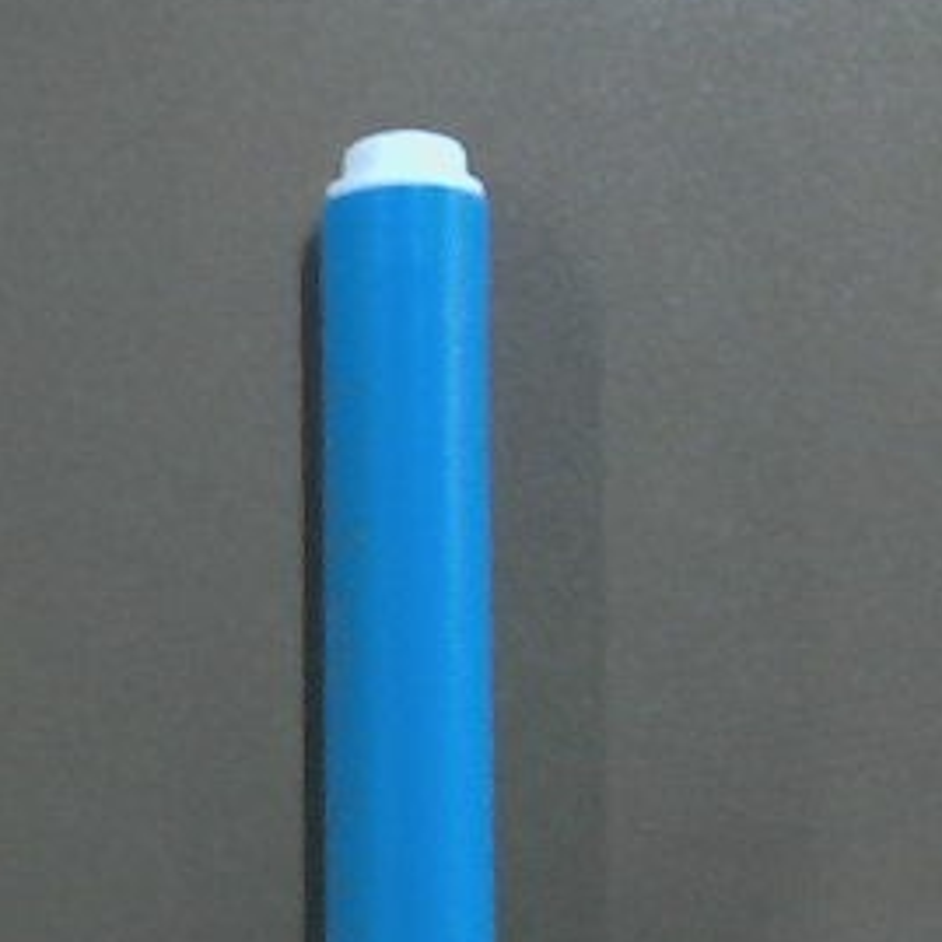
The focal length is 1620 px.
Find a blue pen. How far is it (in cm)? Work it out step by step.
Location: (404, 218)
Edge pixels: (328, 685), (489, 684)
Apparent size = sqrt((489 - 328)^2 + (685 - 684)^2) = 161 px
Physical size: about 1.5 cm
Distance = focal length * physical size / apparent size = 1620 * 1.5 / 161 = 15.1 cm
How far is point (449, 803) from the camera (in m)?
0.145
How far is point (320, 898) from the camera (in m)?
0.157
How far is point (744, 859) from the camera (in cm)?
15.7
